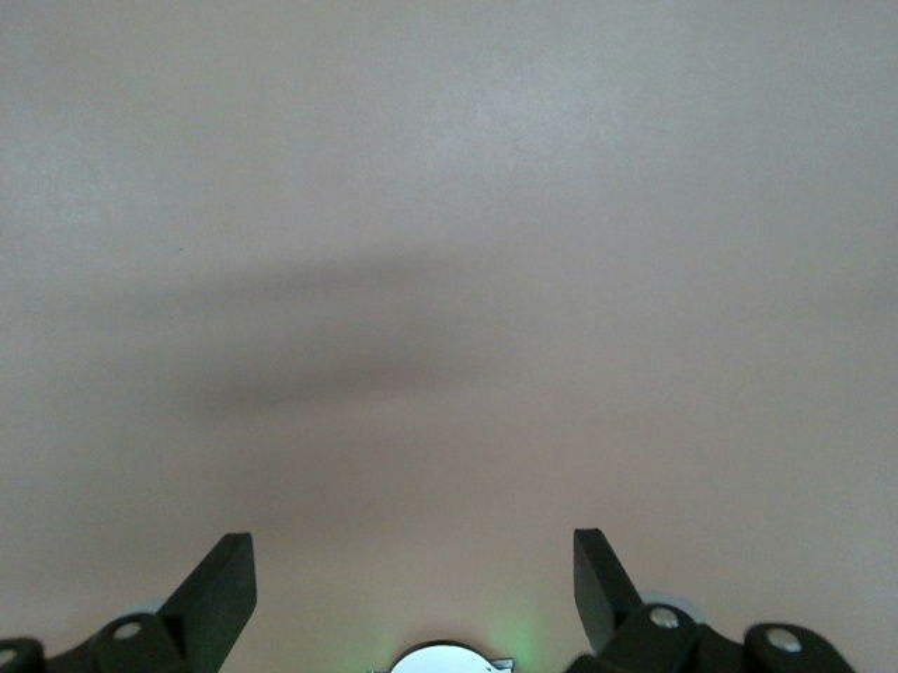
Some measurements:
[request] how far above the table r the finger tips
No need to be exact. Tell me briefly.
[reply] The tool tip's height over the table is 0.40 m.
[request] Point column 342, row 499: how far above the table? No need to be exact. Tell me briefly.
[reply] Point column 342, row 499 is 0.00 m above the table.
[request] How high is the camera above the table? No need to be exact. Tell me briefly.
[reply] The lens's height over the table is 0.54 m.
